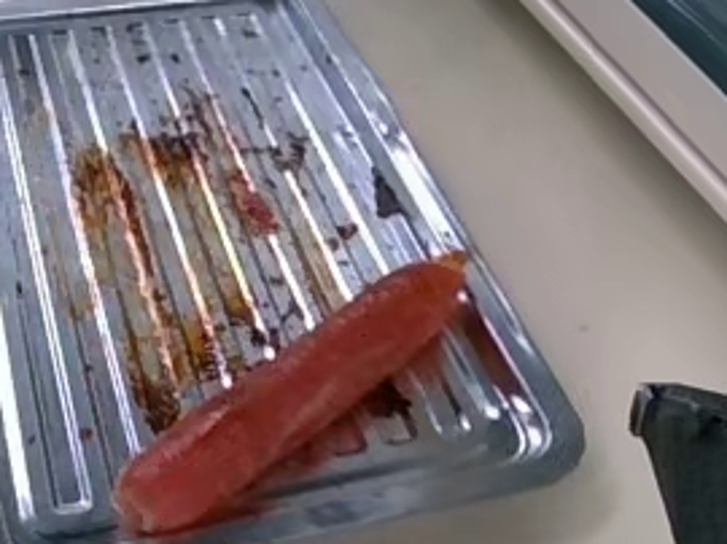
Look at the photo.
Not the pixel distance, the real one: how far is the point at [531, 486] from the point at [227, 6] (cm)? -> Best guess: 20.7 centimeters.
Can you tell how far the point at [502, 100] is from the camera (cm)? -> It's about 34.0 centimeters away.
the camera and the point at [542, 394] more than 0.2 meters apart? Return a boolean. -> True
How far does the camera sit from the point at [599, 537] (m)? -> 0.223 meters from the camera.
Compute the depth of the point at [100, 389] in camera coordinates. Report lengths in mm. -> 233 millimeters from the camera.
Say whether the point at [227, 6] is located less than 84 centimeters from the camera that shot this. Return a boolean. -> True
